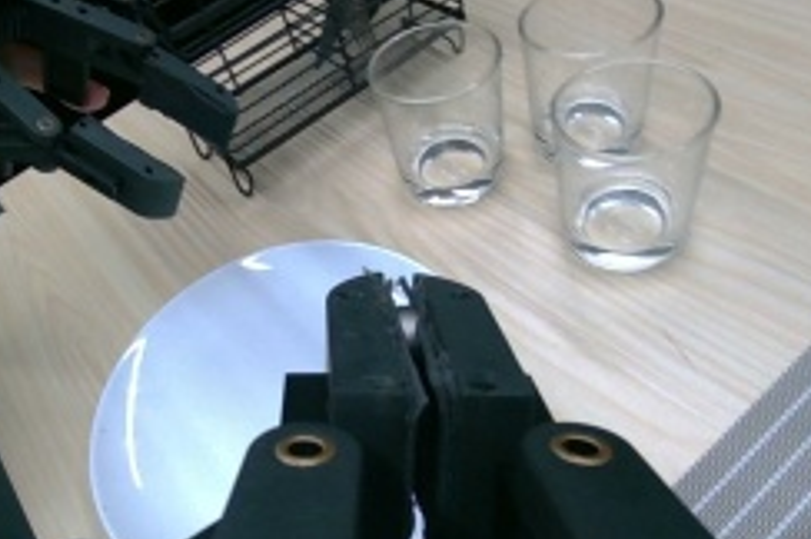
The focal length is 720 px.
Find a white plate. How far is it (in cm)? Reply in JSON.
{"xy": [191, 397], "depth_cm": 38.7}
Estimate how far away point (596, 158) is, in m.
0.32
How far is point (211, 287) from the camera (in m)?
0.42
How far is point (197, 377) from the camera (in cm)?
39.4
